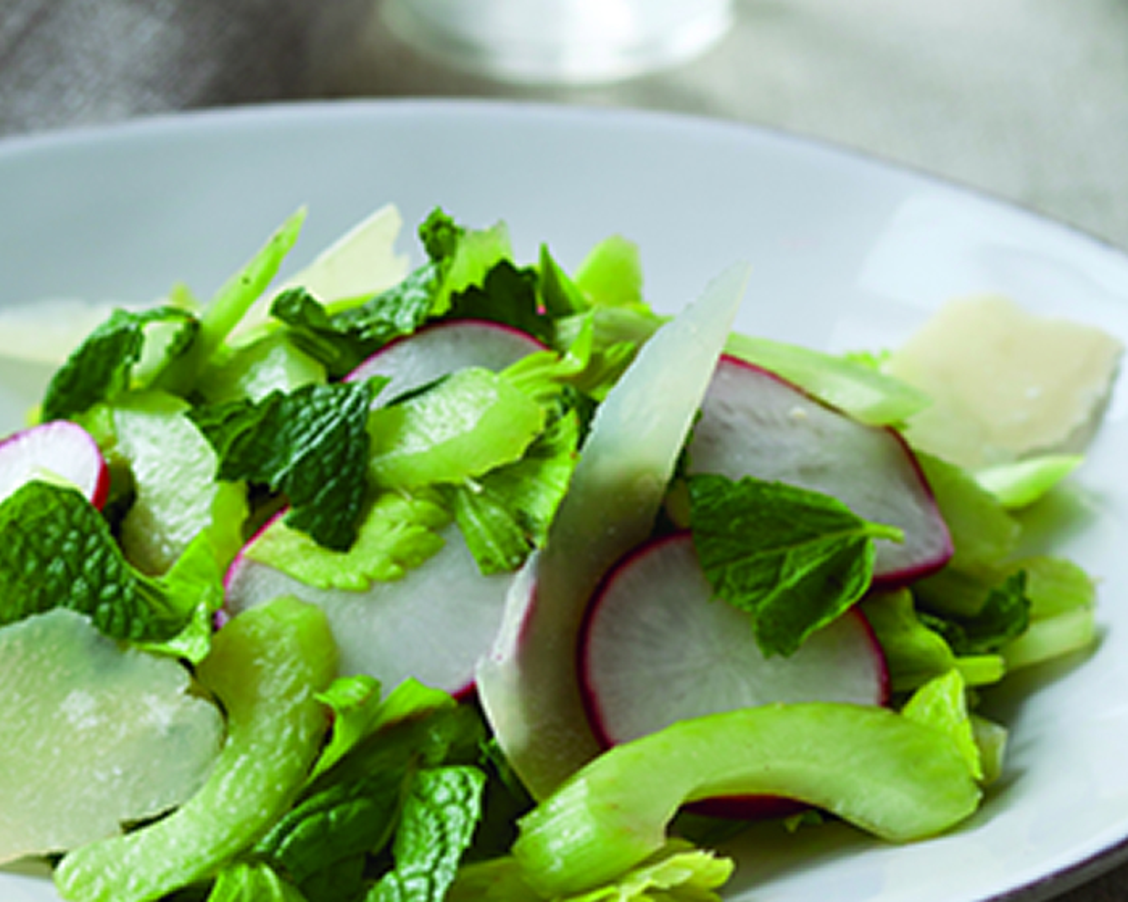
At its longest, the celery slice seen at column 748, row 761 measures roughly 2 in.
